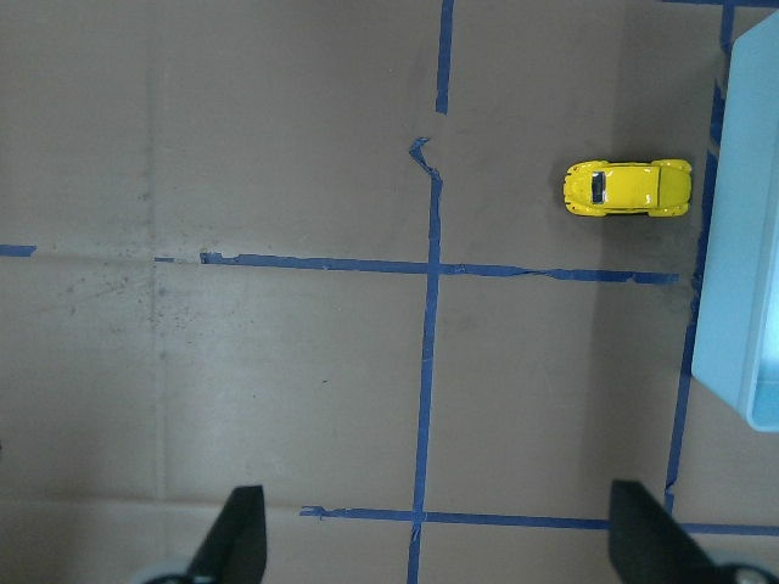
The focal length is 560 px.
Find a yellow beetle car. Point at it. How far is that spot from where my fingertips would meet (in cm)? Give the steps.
Where the fingertips would meet: pixel (435, 499), depth ≈ 16.0 cm
Yellow beetle car: pixel (601, 187), depth ≈ 46.5 cm
Forward = object depth − fingertip depth = 46.5 − 16.0 = 30.5 cm
Right of the fingertips ≈ 15.9 cm
Down from the fingertips ≈ -14.3 cm
Total distance = √(forward² + right² + down²) = √(30.5² + 15.9² + (-14.3)²) = 37.2 cm
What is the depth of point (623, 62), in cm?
48.0
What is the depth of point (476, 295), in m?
0.510
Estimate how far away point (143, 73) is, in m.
0.483
